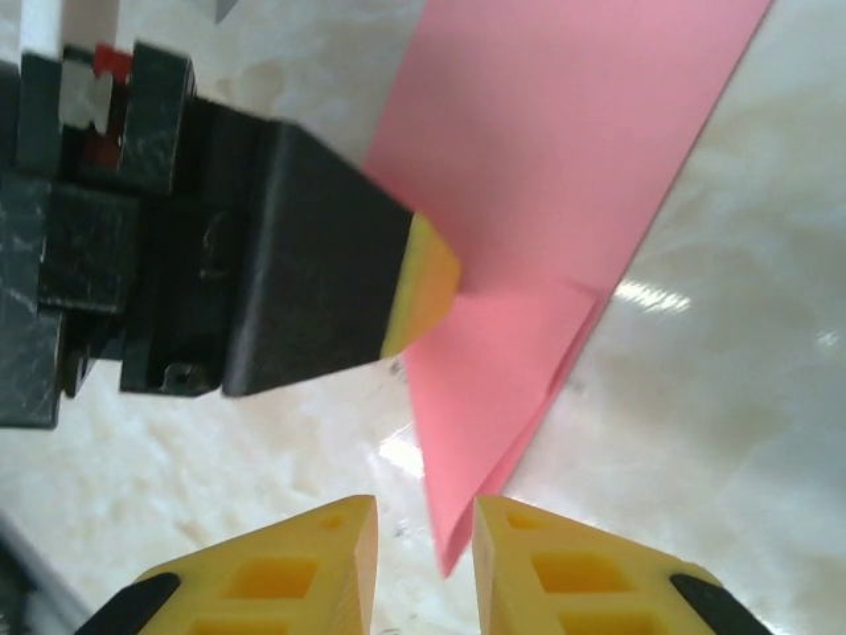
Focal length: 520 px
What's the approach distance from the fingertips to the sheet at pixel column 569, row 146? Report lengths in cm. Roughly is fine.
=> 8 centimeters.
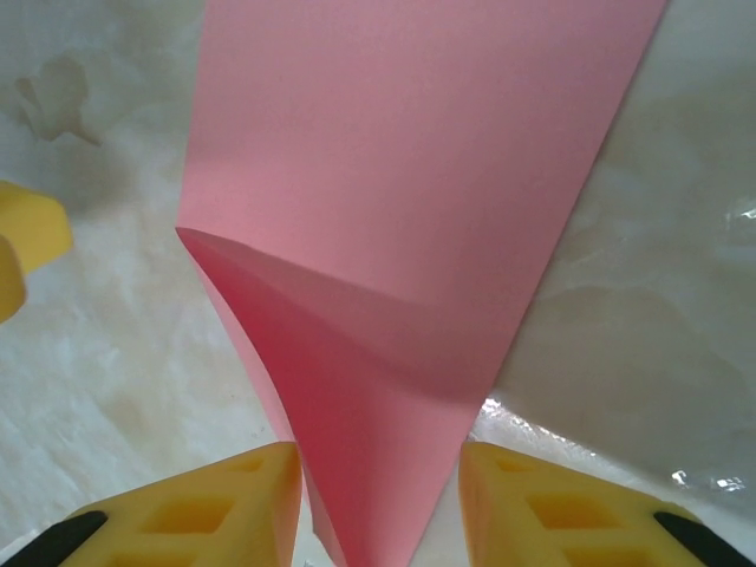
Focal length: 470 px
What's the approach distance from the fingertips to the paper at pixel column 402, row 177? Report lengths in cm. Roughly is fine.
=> 4 centimeters.
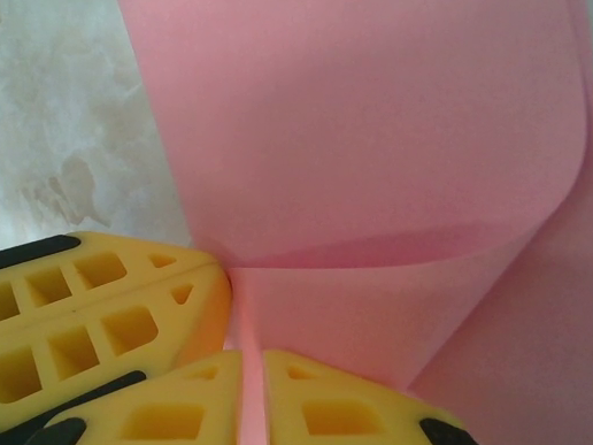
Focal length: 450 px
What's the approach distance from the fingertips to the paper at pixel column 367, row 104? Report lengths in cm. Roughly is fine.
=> 1 centimeter.
